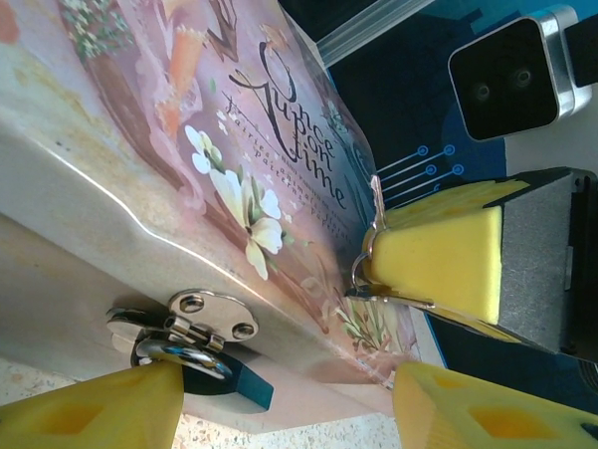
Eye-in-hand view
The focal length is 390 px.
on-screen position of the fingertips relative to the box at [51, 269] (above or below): Below
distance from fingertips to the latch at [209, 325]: 1in
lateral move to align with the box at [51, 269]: 2in left
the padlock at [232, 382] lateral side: Left
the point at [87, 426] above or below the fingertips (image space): Below
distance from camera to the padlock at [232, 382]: 4in
